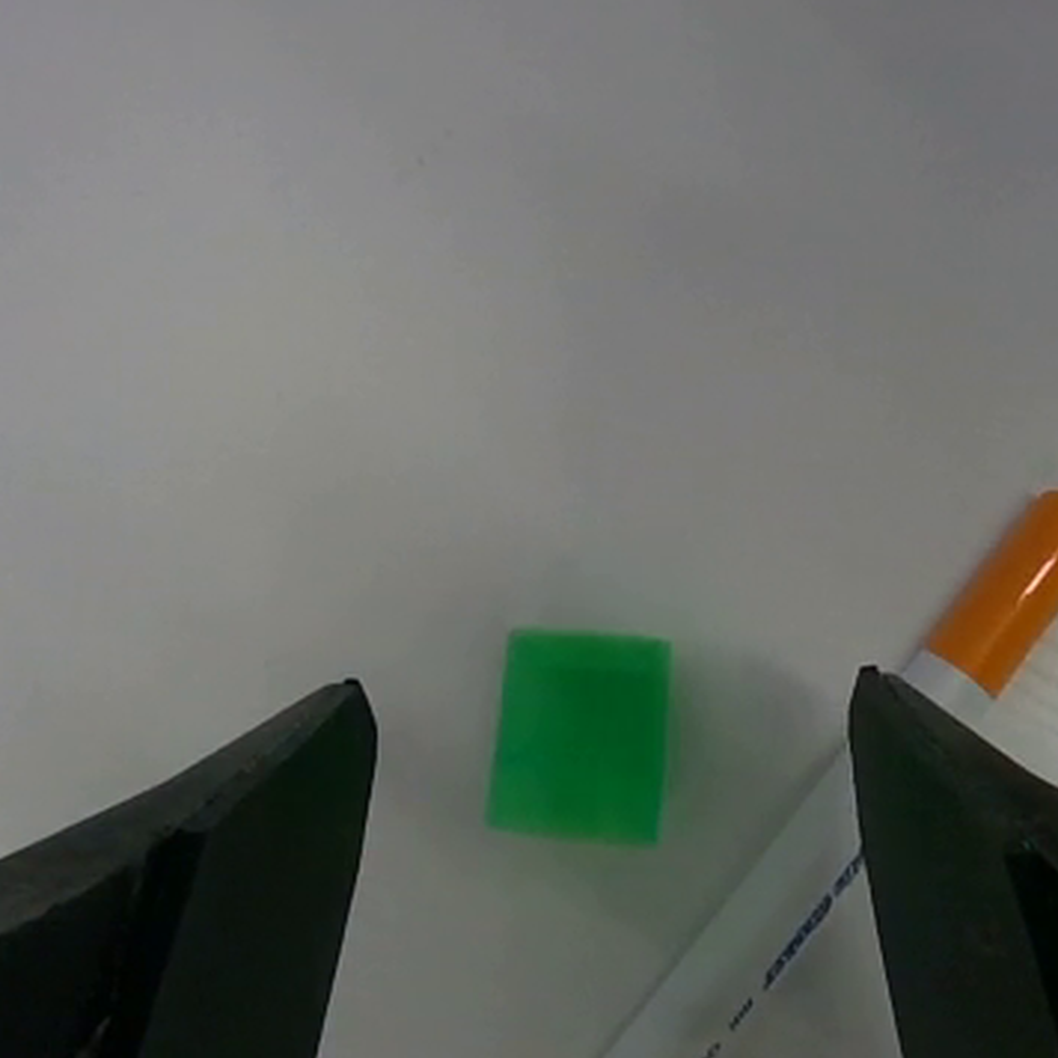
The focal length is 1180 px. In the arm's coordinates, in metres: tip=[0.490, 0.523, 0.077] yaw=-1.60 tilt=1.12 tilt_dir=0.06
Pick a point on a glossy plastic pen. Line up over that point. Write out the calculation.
Glossy plastic pen: at (780, 943)
Spot straight below the gripper: (662, 725)
Error right in the image ≈ 0.017 m
Error up in the image ≈ -0.033 m
Image right, in the arm's axes = (cos(yaw), sin(yaw)) = (cos(-1.60), sin(-1.60)) = (-0.029, -1.000)
Image up, in the arm's axes = (-sin(yaw), cos(yaw)) = (1.000, -0.029)
Move = error right × image right + error up × image up = 0.017 × (-0.029, -1.000) + (-0.033) × (1.000, -0.029) = (-0.033, -0.016) m
Target = tip + move = (0.490, 0.523) + (-0.033, -0.016) = (0.457, 0.507) m
Length of the move = √((-0.033)² + (-0.016)²) = 0.037 m
Lined up already (within 0.02 m)? 0.037 ≥ 0.02, so no
